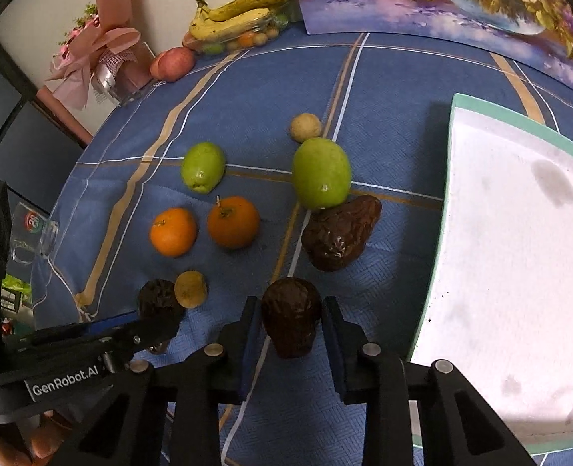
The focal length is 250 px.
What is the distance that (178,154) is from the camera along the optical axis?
0.250m

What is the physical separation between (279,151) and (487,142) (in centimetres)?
18.0

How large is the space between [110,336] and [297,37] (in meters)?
0.449

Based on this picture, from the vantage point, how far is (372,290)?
0.440ft

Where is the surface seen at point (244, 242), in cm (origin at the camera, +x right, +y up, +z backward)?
(-2.8, -0.6, -16.2)

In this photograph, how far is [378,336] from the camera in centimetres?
12.2

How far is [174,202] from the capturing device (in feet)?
0.716

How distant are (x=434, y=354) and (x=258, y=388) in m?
0.105

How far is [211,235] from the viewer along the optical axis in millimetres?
161

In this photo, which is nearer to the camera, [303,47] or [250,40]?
[303,47]

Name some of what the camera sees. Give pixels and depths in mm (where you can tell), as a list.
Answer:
- apple [172, 64]: 351 mm
- white board [522, 270]

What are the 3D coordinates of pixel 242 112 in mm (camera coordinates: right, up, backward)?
(-48, 131, -242)

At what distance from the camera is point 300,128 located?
0.184 m

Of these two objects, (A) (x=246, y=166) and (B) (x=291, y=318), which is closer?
(B) (x=291, y=318)

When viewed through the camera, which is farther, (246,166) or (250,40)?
(250,40)

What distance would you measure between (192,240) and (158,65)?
425 mm

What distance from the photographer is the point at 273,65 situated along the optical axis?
273 mm

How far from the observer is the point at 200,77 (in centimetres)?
34.0
